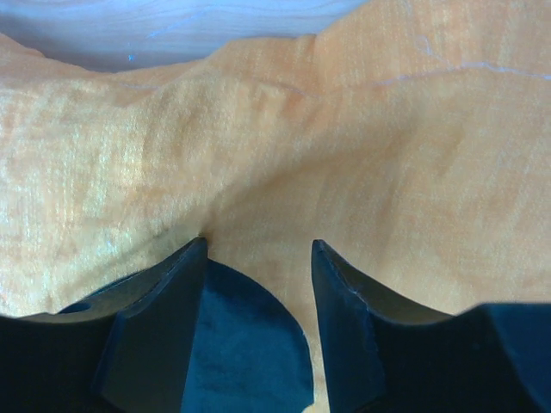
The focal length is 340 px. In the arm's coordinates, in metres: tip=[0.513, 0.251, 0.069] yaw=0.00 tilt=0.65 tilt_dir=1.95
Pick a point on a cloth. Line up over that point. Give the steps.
Cloth: at (387, 137)
Spot straight below the gripper: (263, 242)
Offset right in the image ≈ 0.052 m
Offset up in the image ≈ 0.047 m
Image right, in the arm's axes = (cos(yaw), sin(yaw)) = (cos(0.00), sin(0.00)) = (1.000, 0.000)
Image up, in the arm's axes = (-sin(yaw), cos(yaw)) = (0.000, 1.000)
Move = offset right × image right + offset up × image up = 0.052 × (1.000, 0.000) + 0.047 × (0.000, 1.000) = (0.052, 0.047) m
Target = tip + move = (0.513, 0.251) + (0.052, 0.047) = (0.565, 0.298) m
Distance to move = √(0.052² + 0.047²) = 0.070 m
Lined up already (within 0.02 m)? 0.070 ≥ 0.02, so no
